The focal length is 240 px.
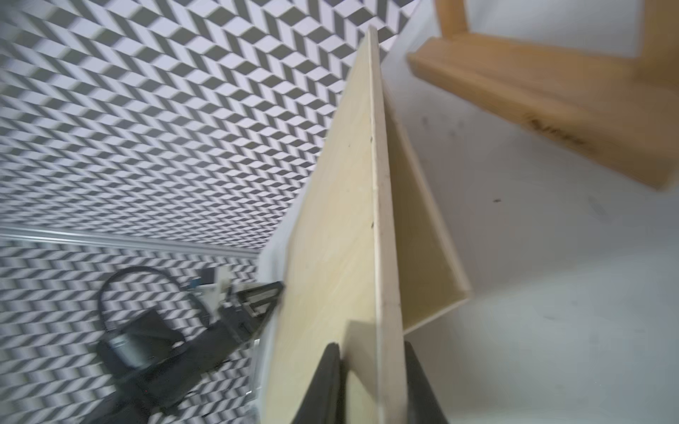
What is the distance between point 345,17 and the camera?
340 millimetres

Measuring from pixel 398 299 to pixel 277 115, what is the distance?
472 mm

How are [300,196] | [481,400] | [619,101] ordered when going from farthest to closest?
[300,196] > [481,400] > [619,101]

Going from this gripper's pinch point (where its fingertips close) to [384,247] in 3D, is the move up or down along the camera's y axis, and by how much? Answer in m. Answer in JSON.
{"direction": "up", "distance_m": 0.041}

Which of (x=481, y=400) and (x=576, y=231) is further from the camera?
(x=481, y=400)

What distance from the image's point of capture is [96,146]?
0.467 meters

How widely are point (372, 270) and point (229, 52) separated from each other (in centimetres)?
41.9

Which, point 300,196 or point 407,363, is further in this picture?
point 300,196

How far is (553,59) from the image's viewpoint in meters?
0.140

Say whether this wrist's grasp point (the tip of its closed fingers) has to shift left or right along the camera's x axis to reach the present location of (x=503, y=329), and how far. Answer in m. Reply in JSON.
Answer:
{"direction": "right", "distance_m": 0.097}

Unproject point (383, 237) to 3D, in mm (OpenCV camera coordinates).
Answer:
(13, 7, 84)

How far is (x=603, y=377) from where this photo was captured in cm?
11.7

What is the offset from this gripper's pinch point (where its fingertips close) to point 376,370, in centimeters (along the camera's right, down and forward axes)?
(0.3, -1.2, -3.0)

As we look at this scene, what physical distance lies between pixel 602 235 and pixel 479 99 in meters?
0.110

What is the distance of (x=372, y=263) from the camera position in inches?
3.22

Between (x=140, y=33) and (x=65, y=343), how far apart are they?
2.376 ft

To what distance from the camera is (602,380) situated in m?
0.118

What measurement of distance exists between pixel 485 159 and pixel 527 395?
145 mm

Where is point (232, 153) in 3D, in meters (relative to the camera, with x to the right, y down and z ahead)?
(-0.255, -0.131, 0.530)

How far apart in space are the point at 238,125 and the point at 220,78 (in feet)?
0.306

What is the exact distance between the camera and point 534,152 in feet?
0.513

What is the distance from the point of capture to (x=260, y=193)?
0.656m

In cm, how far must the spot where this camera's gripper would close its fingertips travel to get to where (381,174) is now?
6.8

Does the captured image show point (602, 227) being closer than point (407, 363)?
No

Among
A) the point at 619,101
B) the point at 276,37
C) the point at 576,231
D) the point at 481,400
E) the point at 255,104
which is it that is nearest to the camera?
the point at 619,101

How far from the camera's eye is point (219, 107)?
435 millimetres

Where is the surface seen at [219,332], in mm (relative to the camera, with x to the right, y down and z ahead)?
(-193, 164, 360)
